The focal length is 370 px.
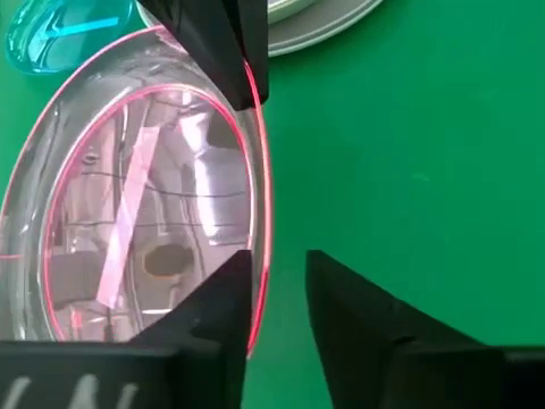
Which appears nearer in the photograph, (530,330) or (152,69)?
(152,69)

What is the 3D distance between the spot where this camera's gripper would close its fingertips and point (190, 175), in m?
0.066

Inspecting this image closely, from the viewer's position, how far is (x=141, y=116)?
16.6cm

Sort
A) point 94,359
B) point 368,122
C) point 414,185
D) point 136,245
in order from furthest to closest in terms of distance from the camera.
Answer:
point 368,122 → point 414,185 → point 136,245 → point 94,359

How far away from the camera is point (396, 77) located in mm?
283

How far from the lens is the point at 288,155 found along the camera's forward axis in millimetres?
275

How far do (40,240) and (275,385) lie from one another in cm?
15.2

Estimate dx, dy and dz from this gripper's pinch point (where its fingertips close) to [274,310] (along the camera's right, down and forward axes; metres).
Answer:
(-0.002, 0.047, 0.123)

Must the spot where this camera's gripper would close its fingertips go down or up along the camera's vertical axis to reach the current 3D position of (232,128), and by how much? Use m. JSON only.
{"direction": "up", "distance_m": 0.050}

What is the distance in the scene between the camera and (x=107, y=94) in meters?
0.175

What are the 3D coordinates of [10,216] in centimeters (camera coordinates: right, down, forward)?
(-13.4, 0.6, 17.8)

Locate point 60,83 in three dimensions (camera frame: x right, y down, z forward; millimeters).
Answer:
(-212, -121, 353)

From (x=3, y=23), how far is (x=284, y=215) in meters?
0.427

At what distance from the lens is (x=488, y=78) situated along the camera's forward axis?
26.9cm

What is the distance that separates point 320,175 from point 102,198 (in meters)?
0.150

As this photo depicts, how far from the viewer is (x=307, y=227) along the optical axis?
25.0cm

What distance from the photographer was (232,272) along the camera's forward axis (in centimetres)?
8.7

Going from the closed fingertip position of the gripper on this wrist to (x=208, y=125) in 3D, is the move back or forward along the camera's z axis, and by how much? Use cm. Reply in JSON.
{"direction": "forward", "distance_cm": 4.1}

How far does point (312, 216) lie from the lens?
252 mm

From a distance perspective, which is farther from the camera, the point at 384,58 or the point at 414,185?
the point at 384,58

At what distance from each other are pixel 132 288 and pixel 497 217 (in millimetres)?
213

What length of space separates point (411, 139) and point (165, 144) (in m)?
0.177

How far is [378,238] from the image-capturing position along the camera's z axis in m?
0.239

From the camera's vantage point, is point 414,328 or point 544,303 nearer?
point 414,328

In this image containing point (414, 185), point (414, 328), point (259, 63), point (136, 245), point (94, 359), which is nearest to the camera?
point (94, 359)

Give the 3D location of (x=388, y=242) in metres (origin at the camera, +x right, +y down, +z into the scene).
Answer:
(0.073, 0.024, 0.237)

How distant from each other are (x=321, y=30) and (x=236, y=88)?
0.675ft
